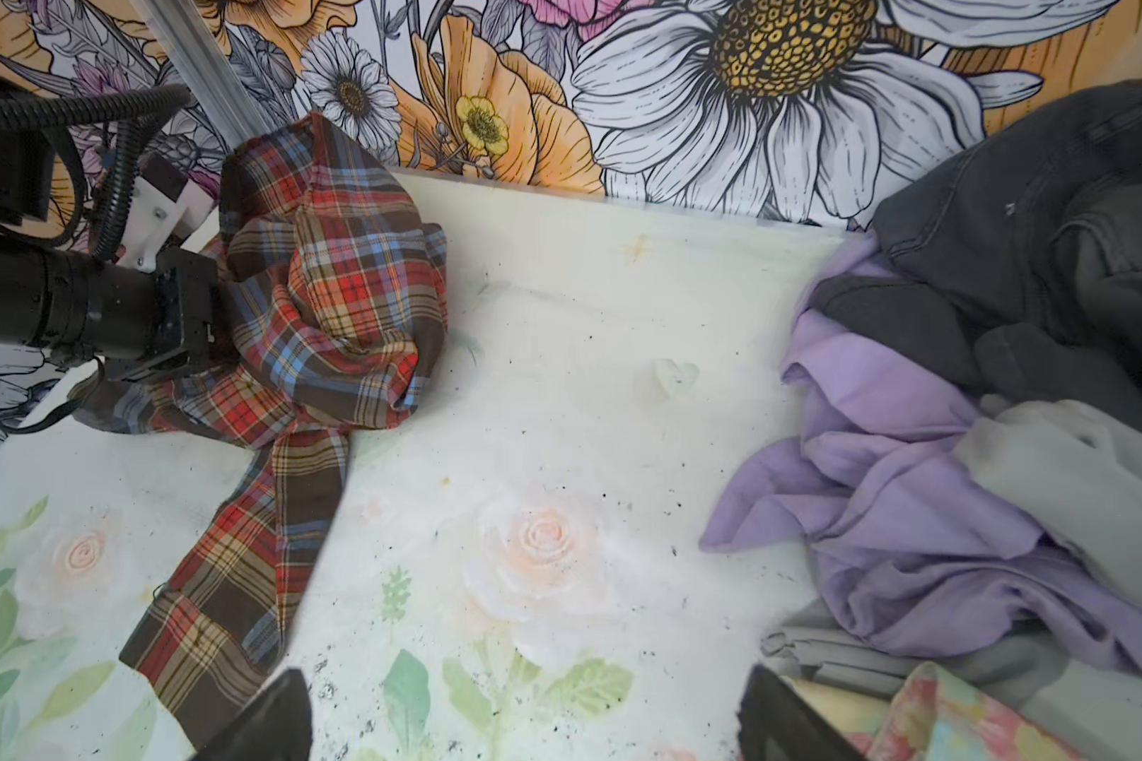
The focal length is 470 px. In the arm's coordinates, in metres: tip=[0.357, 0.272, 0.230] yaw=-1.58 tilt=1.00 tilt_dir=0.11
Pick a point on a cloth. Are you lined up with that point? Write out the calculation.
Cloth: pixel (328, 254)
Spot straight below the gripper: (585, 706)
Error right in the picture ≈ -0.159 m
Error up in the picture ≈ 0.265 m
Picture right, in the arm's axes = (cos(yaw), sin(yaw)) = (cos(-1.58), sin(-1.58)) = (-0.009, -1.000)
Picture up, in the arm's axes = (-sin(yaw), cos(yaw)) = (1.000, -0.009)
Move = error right * picture right + error up * picture up = -0.159 * (-0.009, -1.000) + 0.265 * (1.000, -0.009) = (0.266, 0.157) m
Goal = tip + move = (0.357, 0.272) + (0.266, 0.157) = (0.623, 0.429) m
Distance to move = sqrt(0.266^2 + 0.157^2) = 0.309 m
Lined up (within 0.02 m)? 0.309 >= 0.02, so no
